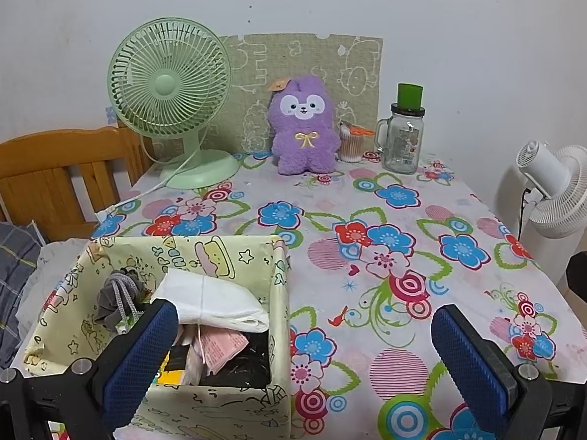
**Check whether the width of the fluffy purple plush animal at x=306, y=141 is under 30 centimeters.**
yes

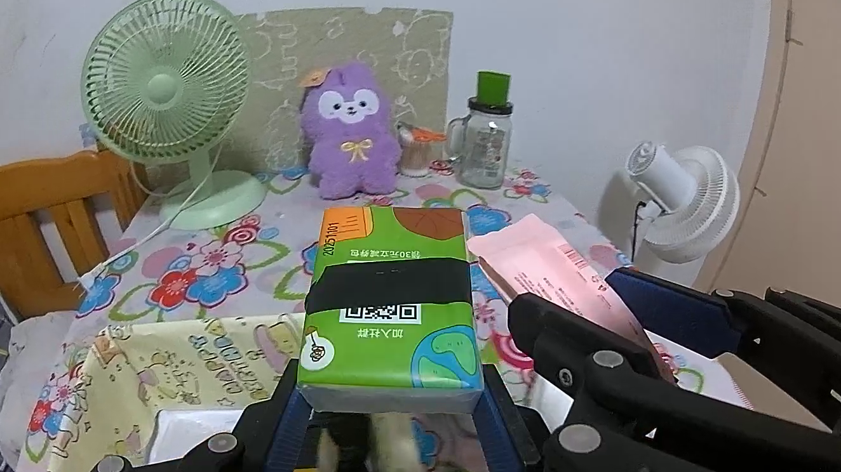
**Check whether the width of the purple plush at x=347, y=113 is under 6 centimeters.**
no

